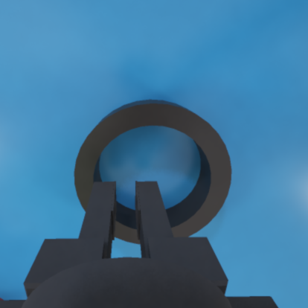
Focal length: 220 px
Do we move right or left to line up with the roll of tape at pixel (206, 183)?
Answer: right
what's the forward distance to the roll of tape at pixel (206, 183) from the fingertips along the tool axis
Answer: around 1.1cm
